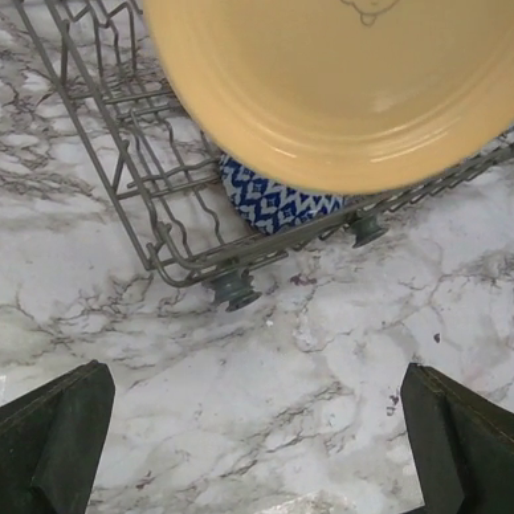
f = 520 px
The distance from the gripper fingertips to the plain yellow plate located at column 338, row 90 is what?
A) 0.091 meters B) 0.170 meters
B)
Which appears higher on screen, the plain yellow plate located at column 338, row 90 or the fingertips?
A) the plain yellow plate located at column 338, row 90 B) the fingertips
A)
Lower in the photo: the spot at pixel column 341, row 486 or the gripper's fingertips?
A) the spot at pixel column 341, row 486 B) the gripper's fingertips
A)
